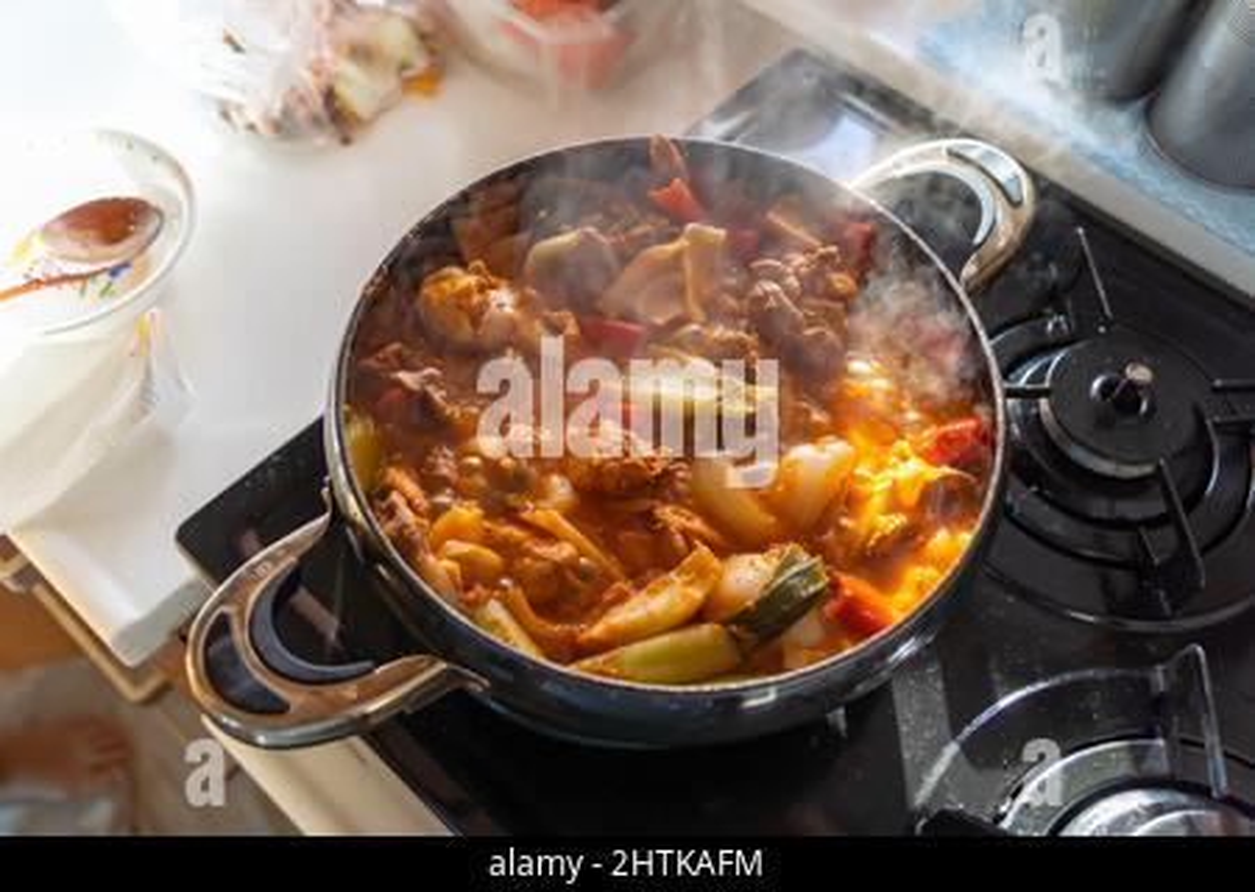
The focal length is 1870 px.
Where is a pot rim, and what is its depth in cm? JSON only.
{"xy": [614, 684], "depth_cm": 77.6}
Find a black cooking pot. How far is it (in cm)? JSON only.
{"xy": [531, 675], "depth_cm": 78.6}
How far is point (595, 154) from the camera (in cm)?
94.9
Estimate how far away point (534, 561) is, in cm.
85.6
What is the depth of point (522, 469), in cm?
89.2
